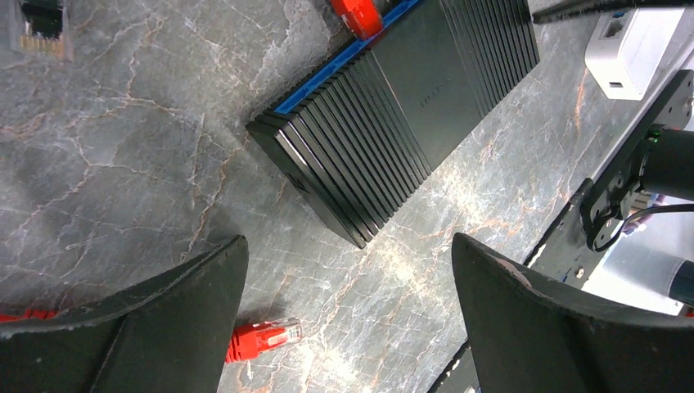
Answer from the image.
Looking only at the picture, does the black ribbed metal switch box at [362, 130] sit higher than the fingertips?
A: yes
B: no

A

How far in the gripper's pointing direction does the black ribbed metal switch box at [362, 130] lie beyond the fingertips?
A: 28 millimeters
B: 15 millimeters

A

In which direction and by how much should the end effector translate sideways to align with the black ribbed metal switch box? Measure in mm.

6 millimeters to the right

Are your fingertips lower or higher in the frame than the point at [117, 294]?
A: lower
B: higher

B

